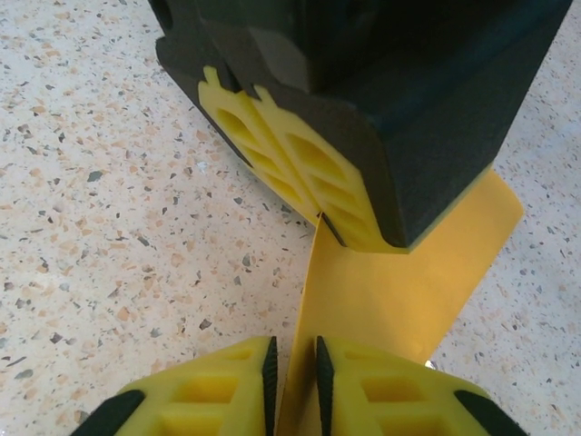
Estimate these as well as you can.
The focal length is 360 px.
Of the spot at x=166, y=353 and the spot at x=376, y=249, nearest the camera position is the spot at x=376, y=249.
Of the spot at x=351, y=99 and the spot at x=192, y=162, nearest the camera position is the spot at x=351, y=99.
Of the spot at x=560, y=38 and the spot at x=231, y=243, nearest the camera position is the spot at x=231, y=243.
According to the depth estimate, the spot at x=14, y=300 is 9.8 cm from the camera.
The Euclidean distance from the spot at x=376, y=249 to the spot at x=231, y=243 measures 5.8 cm.
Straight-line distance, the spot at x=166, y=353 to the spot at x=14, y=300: 4.4 cm.
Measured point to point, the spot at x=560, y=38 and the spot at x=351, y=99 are 32.3 cm apart.
